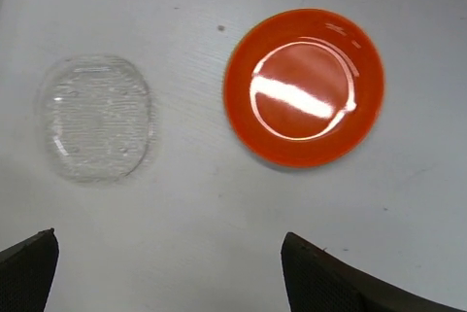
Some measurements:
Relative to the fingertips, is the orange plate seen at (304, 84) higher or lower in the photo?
higher

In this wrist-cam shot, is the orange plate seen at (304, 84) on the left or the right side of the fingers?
right

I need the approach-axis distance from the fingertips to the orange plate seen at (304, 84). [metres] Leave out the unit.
0.251

